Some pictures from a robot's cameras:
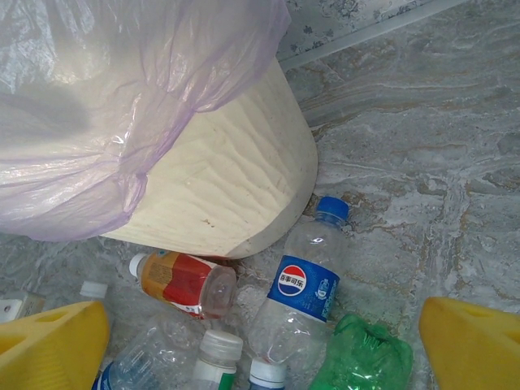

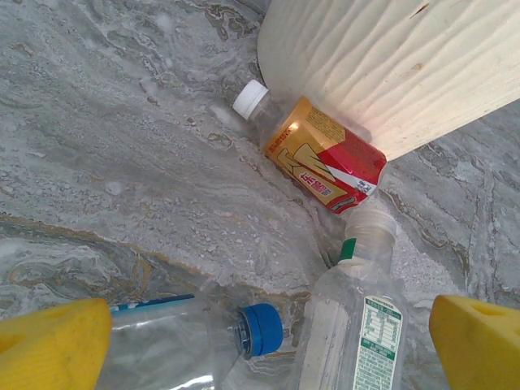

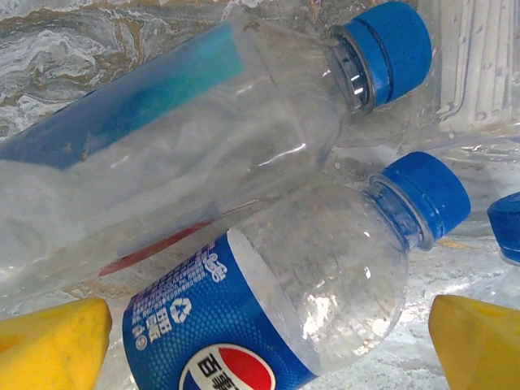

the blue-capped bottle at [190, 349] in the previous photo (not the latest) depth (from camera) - 211 millimeters.
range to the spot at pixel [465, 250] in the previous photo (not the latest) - 351 millimeters.
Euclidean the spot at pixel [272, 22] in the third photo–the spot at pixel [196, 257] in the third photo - 106 millimeters.
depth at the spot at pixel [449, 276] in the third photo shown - 137 millimeters.
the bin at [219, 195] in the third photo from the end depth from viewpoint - 228 millimeters.
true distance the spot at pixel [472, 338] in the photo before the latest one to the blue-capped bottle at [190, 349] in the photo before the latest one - 181 millimeters.
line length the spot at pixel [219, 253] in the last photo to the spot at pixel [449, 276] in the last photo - 105 millimeters.
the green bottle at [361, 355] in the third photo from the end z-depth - 231 millimeters.
